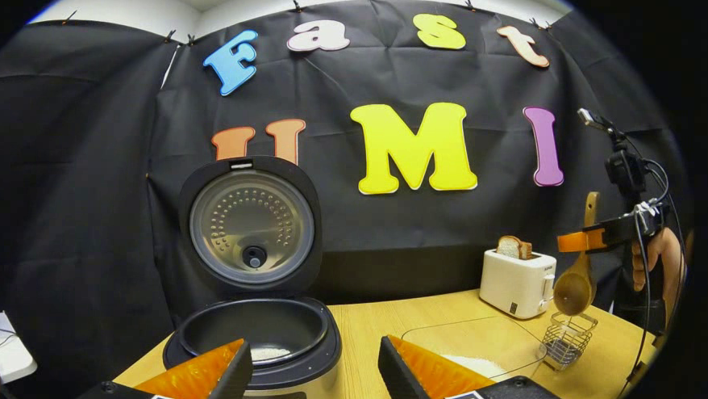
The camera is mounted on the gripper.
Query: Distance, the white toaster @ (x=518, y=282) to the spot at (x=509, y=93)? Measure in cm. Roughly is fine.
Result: 63 cm.
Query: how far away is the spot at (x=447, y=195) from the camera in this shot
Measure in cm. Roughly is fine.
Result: 66 cm.
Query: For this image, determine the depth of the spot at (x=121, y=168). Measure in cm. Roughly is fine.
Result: 59 cm.
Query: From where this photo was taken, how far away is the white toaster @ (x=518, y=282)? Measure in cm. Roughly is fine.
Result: 47 cm.
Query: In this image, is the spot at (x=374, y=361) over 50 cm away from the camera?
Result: No.
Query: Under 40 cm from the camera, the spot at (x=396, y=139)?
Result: No.
